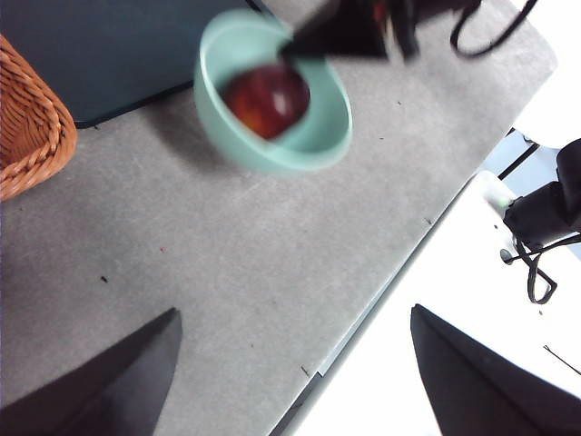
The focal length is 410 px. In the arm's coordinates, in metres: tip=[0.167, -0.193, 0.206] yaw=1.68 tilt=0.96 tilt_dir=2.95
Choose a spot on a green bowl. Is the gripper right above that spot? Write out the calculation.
Green bowl: pixel (318, 146)
Spot straight below the gripper: (188, 402)
Gap right in the image ≈ 0.070 m
Gap up in the image ≈ 0.190 m
Image right, in the arm's axes = (cos(yaw), sin(yaw)) = (cos(1.68), sin(1.68)) = (-0.109, 0.994)
Image up, in the arm's axes = (-sin(yaw), cos(yaw)) = (-0.994, -0.109)
Move = gap right · image right + gap up · image up = 0.070 · (-0.109, 0.994) + 0.190 · (-0.994, -0.109) = (-0.196, 0.049) m
Goal = tip + move = (0.167, -0.193) + (-0.196, 0.049) = (-0.029, -0.144) m
Distance to move = √((-0.196)² + 0.049²) = 0.202 m
Lined up (within 0.02 m)? 0.202 ≥ 0.02, so no
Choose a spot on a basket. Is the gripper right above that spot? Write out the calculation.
Basket: pixel (33, 136)
Spot straight below the gripper: (188, 402)
Gap right in the image ≈ -0.123 m
Gap up in the image ≈ 0.137 m
Image right, in the arm's axes = (cos(yaw), sin(yaw)) = (cos(1.68), sin(1.68)) = (-0.109, 0.994)
Image up, in the arm's axes = (-sin(yaw), cos(yaw)) = (-0.994, -0.109)
Move = gap right · image right + gap up · image up = -0.123 · (-0.109, 0.994) + 0.137 · (-0.994, -0.109) = (-0.123, -0.137) m
Goal = tip + move = (0.167, -0.193) + (-0.123, -0.137) = (0.044, -0.330) m
Distance to move = √((-0.123)² + (-0.137)²) = 0.184 m
Lined up (within 0.02 m)? 0.184 ≥ 0.02, so no
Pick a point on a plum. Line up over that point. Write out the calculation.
Plum: pixel (269, 99)
Spot straight below the gripper: (188, 402)
Gap right in the image ≈ 0.018 m
Gap up in the image ≈ 0.198 m
Image right, in the arm's axes = (cos(yaw), sin(yaw)) = (cos(1.68), sin(1.68)) = (-0.109, 0.994)
Image up, in the arm's axes = (-sin(yaw), cos(yaw)) = (-0.994, -0.109)
Move = gap right · image right + gap up · image up = 0.018 · (-0.109, 0.994) + 0.198 · (-0.994, -0.109) = (-0.199, -0.004) m
Goal = tip + move = (0.167, -0.193) + (-0.199, -0.004) = (-0.032, -0.197) m
Distance to move = √((-0.199)² + (-0.004)²) = 0.199 m
Lined up to begin with (within 0.02 m)? 0.199 ≥ 0.02, so no
